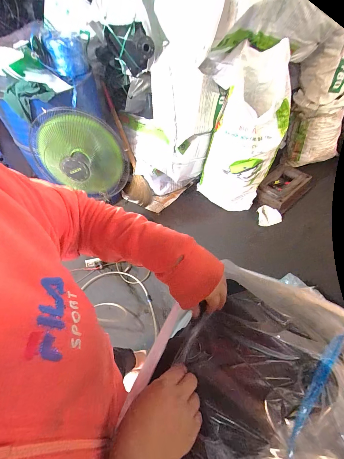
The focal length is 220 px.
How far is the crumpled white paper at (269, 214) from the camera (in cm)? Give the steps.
Endpoints: (257, 216), (282, 216)
Real span ≈ 17.9 cm
Apparent span = 282 - 257 = 25 px
Depth = focal length × real span / apparent span = 220 × 17.9 / 25 = 157.5 cm
